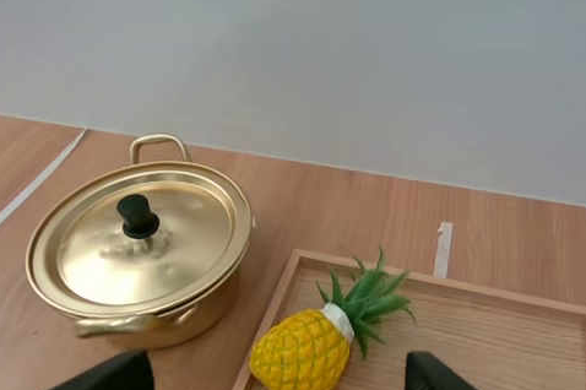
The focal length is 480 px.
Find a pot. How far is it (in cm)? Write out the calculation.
Location: (137, 254)
Edge pixels: (73, 323), (227, 178)
Span in pixels = sqrt((227 - 73)**2 + (323 - 178)**2) = 212 px
Real span ~ 16.7 cm
Depth = focal length * real span / span in pixels = 480 * 16.7 / 212 = 37.8 cm
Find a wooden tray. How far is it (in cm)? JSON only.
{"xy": [535, 355], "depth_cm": 36.9}
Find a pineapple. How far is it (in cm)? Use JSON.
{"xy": [300, 356], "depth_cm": 30.9}
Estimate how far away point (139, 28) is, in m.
0.474
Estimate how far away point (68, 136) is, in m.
0.589
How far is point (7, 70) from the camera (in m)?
0.560
